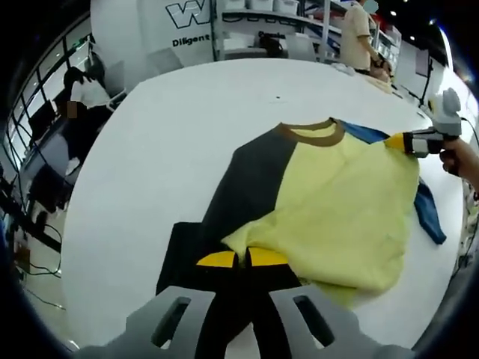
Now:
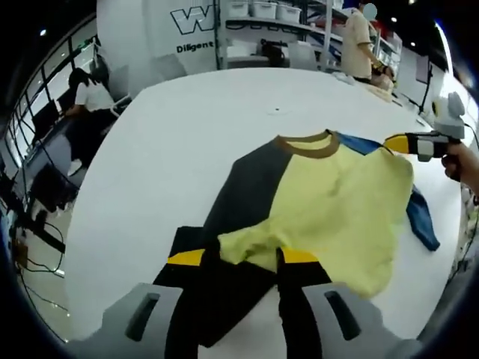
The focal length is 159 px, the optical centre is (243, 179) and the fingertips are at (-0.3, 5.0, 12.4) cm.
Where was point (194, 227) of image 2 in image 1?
[191, 223]
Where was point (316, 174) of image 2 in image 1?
[322, 163]
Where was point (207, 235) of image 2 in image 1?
[207, 231]
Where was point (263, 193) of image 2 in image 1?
[266, 183]
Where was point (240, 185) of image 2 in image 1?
[241, 175]
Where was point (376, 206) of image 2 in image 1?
[384, 197]
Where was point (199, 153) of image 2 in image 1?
[197, 144]
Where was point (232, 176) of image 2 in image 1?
[232, 166]
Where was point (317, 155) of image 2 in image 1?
[322, 144]
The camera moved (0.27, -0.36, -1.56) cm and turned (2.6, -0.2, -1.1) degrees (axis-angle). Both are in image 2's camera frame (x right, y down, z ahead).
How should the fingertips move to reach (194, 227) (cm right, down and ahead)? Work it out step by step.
Same point in image 1: (191, 223)
Lens distortion: small
Without the rotation = (191, 223) rotated by (-2.6, 0.2, 1.1) degrees = (190, 230)
Disparity in x = 190 - 194 = -4 px, too small to triangulate
Depth by eye ~ 16.3 cm
Right of the camera ~ -5.4 cm
Down from the camera ~ 5.3 cm
Offset = (right, down, depth) - fingertips = (-5.4, 5.3, 16.3) - (-0.3, 5.0, 12.4) = (-5.1, 0.3, 3.9) cm
Between the fingers? no
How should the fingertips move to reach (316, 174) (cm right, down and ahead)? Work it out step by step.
Same point in image 1: (322, 163)
Lens distortion: small
Without the rotation = (322, 163) rotated by (-2.6, 0.2, 1.1) degrees = (323, 172)
Disparity in x = 323 - 316 = 7 px, too small to triangulate
Depth by eye ~ 20.9 cm
Right of the camera ~ 10.5 cm
Down from the camera ~ -0.7 cm
Offset = (right, down, depth) - fingertips = (10.5, -0.7, 20.9) - (-0.3, 5.0, 12.4) = (10.8, -5.7, 8.5) cm
Between the fingers? no
